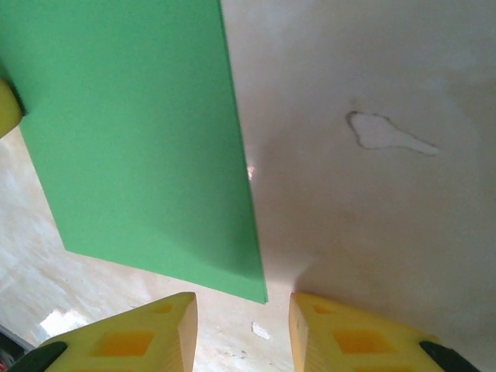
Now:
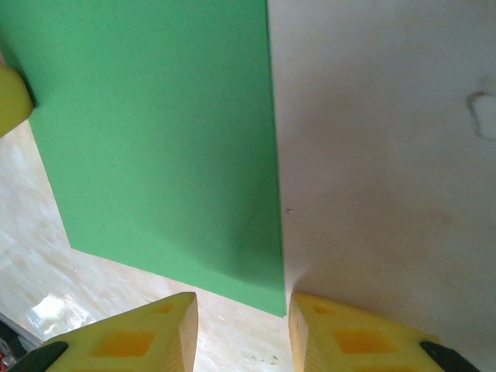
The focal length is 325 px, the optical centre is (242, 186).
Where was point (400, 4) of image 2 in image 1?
[285, 45]
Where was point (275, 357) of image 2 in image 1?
[243, 351]
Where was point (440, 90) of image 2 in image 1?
[326, 111]
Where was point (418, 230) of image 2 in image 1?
[333, 227]
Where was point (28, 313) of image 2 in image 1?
[32, 329]
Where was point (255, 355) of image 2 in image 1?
[227, 350]
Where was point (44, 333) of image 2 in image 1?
hidden
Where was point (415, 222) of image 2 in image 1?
[329, 220]
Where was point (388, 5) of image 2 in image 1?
[276, 45]
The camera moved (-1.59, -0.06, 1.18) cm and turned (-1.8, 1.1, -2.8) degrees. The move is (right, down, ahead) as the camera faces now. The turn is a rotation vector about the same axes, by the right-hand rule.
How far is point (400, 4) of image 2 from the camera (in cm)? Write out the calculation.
Same point in image 1: (285, 45)
Lens distortion: small
Corrected for the turn = (285, 45) rotated by (1.8, -1.1, 2.8) degrees = (286, 35)
Disparity in x = 286 - 400 = -114 px
Pixels from centre = 286 - 242 = 44 px
Depth = (focal length * move right - pixels from centre * move ahead) / disparity = (325 * (-1.59) - 44 * 1.18) / (-114) = (-516.75 - 51.92) / (-114) = -568.67 / (-114) = 5.0 cm
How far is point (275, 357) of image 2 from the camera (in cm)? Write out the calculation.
Same point in image 1: (243, 351)
Lens distortion: small
Corrected for the turn = (243, 351) rotated by (1.8, -1.1, 2.8) degrees = (229, 338)
Disparity in x = 229 - 275 = -46 px
Pixels from centre = 229 - 242 = -13 px
Depth = (focal length * move right - pixels from centre * move ahead) / disparity = (325 * (-1.59) - (-13) * 1.18) / (-46) = (-516.75 - (-15.34)) / (-46) = -501.41 / (-46) = 10.9 cm
